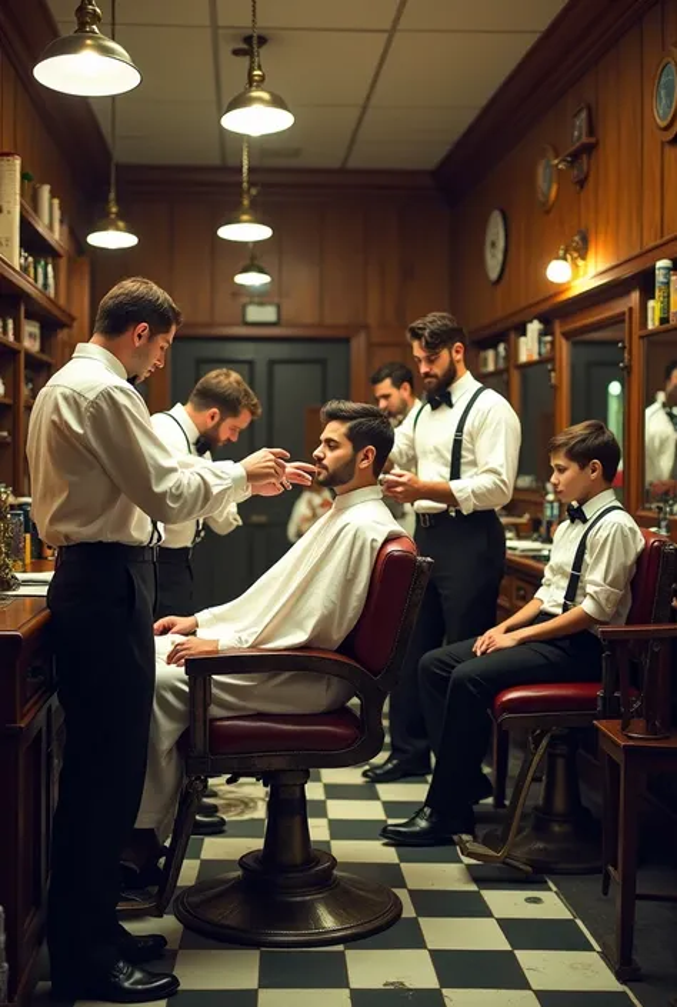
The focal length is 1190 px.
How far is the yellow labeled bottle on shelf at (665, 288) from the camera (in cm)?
404.7
